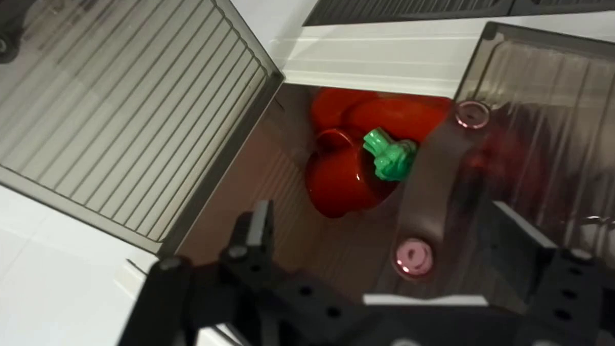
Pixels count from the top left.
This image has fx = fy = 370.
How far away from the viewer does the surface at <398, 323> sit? approximately 79 millimeters
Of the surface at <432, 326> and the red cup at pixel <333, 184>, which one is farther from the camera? the red cup at pixel <333, 184>
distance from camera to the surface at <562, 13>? approximately 257 millimeters
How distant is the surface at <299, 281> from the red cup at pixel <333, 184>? approximately 355 millimeters
